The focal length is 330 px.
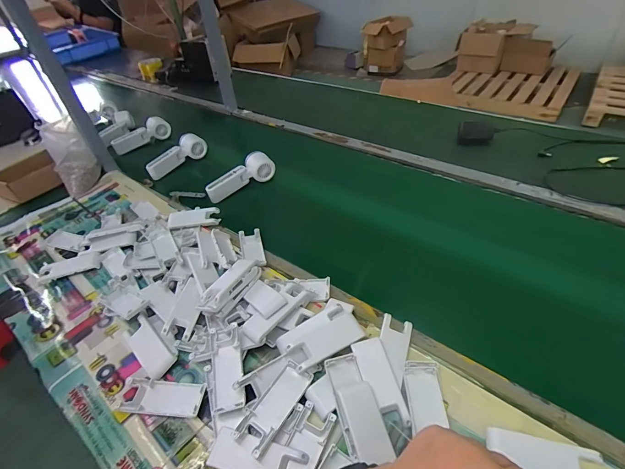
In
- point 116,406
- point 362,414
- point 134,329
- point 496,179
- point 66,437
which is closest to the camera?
point 362,414

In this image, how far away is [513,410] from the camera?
368 millimetres

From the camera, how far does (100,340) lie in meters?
0.487

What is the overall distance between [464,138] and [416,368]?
61.2 centimetres

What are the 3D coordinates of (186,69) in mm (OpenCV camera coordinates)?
(-509, -666, 1325)

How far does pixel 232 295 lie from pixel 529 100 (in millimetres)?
2643

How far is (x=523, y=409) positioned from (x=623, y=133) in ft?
8.243

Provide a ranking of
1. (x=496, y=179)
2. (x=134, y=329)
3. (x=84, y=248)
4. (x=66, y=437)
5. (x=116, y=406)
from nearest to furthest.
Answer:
1. (x=116, y=406)
2. (x=134, y=329)
3. (x=84, y=248)
4. (x=496, y=179)
5. (x=66, y=437)

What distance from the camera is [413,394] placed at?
38.1cm

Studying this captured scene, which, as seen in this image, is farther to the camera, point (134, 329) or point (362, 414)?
point (134, 329)

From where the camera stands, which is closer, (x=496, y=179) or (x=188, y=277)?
(x=188, y=277)

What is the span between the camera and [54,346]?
48.3 centimetres

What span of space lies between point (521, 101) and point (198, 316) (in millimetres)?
2650

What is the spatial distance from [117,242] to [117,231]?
26 millimetres

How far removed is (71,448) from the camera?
1.212m

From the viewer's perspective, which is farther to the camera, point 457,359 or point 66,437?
point 66,437

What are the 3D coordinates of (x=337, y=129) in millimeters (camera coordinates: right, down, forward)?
(72, -301, 943)

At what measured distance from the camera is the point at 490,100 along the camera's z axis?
2.350 metres

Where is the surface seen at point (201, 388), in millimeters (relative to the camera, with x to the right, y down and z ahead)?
(-139, 192, 410)

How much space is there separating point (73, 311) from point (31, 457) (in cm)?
109.5

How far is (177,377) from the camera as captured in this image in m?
0.435

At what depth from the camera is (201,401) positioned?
40.1cm

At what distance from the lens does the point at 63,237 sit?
2.249ft
